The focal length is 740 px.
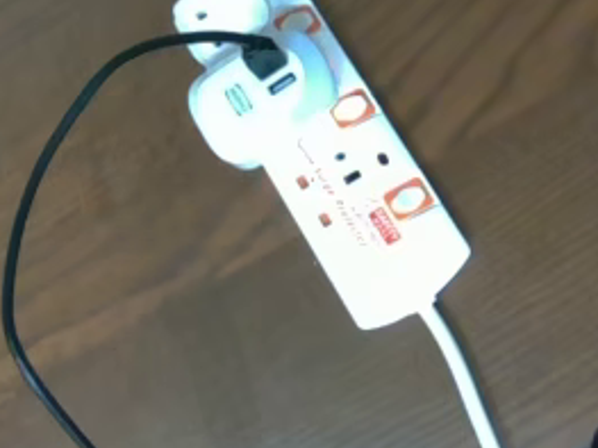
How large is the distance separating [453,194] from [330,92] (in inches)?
3.25

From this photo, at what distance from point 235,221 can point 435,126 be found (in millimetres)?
115

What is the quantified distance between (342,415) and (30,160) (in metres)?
0.233

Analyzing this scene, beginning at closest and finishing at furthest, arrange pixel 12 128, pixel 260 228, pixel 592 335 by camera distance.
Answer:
1. pixel 592 335
2. pixel 260 228
3. pixel 12 128

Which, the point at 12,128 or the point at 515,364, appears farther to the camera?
the point at 12,128

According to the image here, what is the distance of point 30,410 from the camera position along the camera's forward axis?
1.356 ft

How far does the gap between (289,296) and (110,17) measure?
0.196m

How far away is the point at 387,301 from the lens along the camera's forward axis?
36.6 cm

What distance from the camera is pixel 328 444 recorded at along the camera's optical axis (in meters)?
0.386

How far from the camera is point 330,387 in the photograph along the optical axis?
0.389m

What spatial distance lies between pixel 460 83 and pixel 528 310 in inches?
4.71

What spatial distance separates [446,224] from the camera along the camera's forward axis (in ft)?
1.227

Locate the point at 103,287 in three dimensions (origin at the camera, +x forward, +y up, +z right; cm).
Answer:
(41.4, -3.7, -11.3)

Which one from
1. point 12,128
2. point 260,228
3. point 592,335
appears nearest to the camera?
point 592,335

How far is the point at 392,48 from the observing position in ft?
1.328

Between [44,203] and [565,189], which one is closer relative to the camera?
[565,189]

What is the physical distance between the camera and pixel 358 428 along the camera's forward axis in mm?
385

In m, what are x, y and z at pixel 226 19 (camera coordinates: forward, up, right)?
(0.389, 0.107, -0.039)

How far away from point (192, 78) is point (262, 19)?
0.186 ft

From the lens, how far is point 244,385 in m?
0.396

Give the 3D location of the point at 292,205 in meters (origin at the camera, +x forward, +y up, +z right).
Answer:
(0.380, 0.009, -0.005)

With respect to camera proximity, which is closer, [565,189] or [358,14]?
[565,189]

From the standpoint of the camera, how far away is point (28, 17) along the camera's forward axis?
1.440ft
